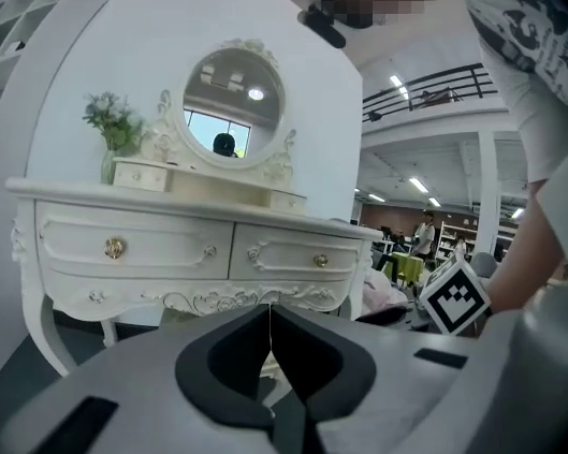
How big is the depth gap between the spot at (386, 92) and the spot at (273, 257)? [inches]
About 77.7 inches
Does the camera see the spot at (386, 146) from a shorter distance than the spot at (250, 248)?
No
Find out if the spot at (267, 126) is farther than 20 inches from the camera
Yes
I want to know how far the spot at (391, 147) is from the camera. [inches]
About 98.4 inches
